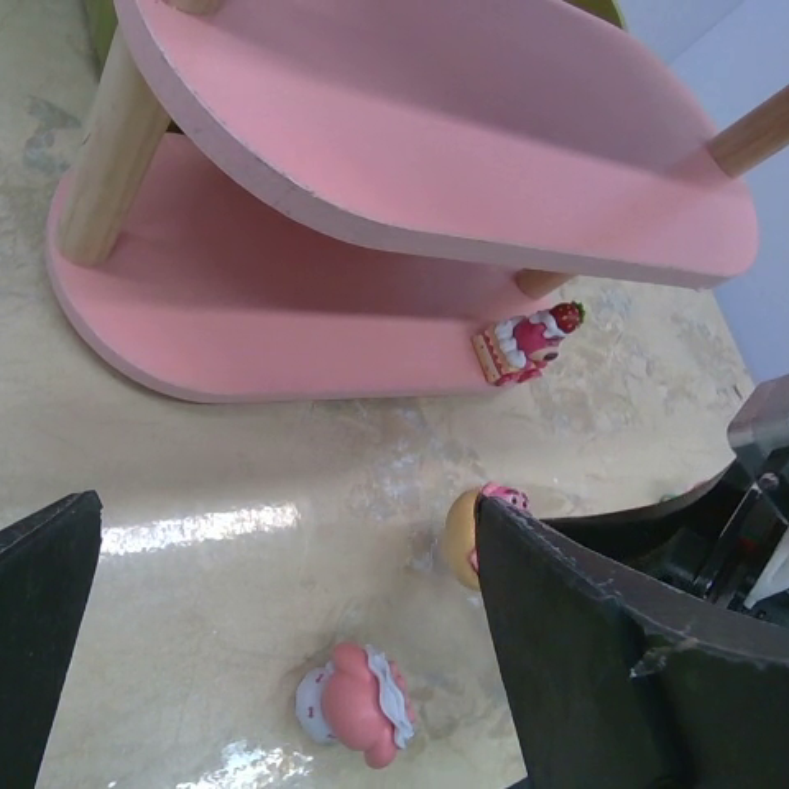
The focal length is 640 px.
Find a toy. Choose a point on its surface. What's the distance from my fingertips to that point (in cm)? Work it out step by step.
Where the fingertips would meet: at (283, 505), depth ≈ 14.8 cm
Toy: at (350, 702), depth ≈ 30.5 cm
Ahead = object depth − fingertip depth = 30.5 − 14.8 = 15.7 cm
Right of the fingertips ≈ 2.3 cm
Down from the fingertips ≈ 12.1 cm
Straight-line distance = √(ahead² + right² + down²) = √(15.7² + 2.3² + 12.1²) = 20.0 cm
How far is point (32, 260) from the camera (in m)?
0.357
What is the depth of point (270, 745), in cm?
32.7
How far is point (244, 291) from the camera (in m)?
0.387
